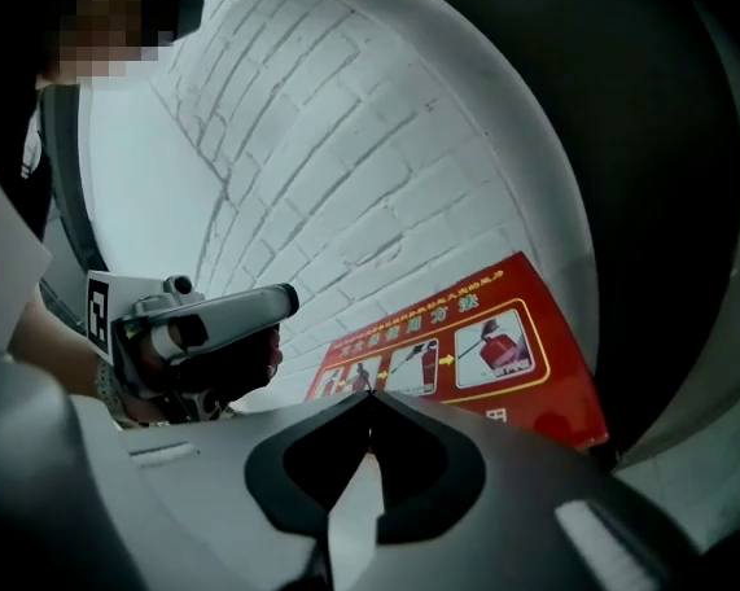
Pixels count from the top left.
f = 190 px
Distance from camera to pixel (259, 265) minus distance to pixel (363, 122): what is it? Approximately 21.1 cm
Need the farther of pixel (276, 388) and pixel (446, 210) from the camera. Pixel (276, 388)
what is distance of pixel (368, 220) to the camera Approximately 30.2 cm
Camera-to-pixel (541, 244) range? Approximately 22.2 cm
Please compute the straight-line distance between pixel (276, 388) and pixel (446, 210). Approximately 104.4 cm
